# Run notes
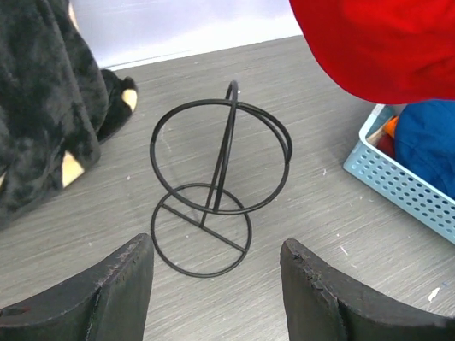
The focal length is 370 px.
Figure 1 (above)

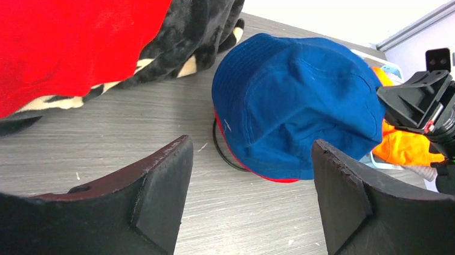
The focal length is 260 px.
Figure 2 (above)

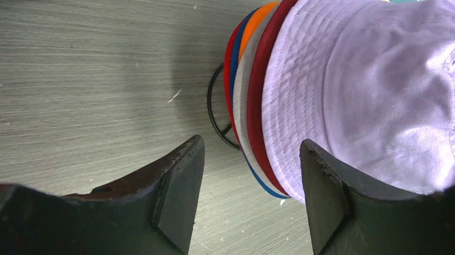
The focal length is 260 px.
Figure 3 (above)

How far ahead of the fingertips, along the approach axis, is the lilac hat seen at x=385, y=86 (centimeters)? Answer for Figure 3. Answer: 3.5 cm.
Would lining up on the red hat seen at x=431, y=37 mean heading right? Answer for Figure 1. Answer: Yep.
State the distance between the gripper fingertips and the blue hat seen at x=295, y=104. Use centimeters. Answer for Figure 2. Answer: 11.6 cm.
